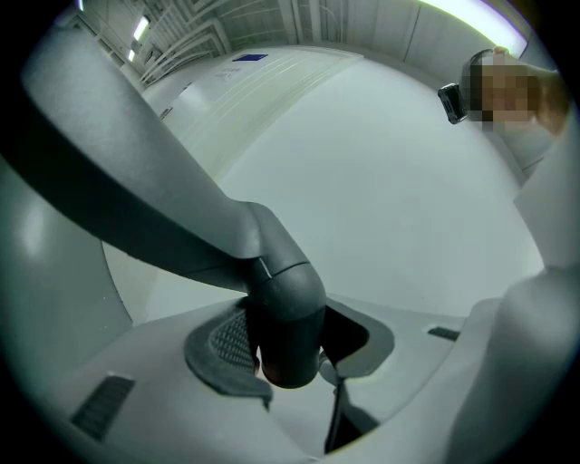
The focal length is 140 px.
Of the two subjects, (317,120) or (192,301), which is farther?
(317,120)

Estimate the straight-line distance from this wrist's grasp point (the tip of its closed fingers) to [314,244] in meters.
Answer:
0.24

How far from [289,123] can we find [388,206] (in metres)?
0.43

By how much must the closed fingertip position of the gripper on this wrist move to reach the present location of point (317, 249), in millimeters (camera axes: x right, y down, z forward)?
(62, -2, 232)

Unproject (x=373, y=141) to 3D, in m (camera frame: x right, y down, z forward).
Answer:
(0.280, -0.294, 0.370)

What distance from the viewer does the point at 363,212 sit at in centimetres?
34.2

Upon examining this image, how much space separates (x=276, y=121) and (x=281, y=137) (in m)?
0.09

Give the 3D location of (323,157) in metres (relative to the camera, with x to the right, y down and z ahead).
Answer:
(0.100, -0.220, 0.382)

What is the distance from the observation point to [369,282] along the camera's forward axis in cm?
31.1

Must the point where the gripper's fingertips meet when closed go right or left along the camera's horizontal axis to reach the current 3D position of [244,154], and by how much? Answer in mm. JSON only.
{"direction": "left", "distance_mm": 163}

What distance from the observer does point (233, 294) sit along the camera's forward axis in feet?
1.15

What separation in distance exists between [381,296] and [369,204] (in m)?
0.25

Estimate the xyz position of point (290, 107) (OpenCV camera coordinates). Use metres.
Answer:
(0.002, -0.479, 0.431)

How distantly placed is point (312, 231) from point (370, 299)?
23.6 cm

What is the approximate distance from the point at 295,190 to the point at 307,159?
0.357ft

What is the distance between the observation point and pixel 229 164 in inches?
16.50

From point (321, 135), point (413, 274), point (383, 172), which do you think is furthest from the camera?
point (321, 135)

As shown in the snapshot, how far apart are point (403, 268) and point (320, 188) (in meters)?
0.32

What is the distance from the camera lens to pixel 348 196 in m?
0.35

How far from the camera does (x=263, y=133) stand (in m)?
0.42

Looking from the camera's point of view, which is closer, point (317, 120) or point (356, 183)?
point (356, 183)

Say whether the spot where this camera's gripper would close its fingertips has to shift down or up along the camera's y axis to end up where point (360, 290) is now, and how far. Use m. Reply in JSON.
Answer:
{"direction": "down", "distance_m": 0.102}

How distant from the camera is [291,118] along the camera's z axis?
421mm

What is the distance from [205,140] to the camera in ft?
1.50

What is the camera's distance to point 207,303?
1.165 ft

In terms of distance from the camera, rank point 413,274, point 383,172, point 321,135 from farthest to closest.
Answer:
point 321,135
point 383,172
point 413,274

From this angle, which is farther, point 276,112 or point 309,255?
point 276,112
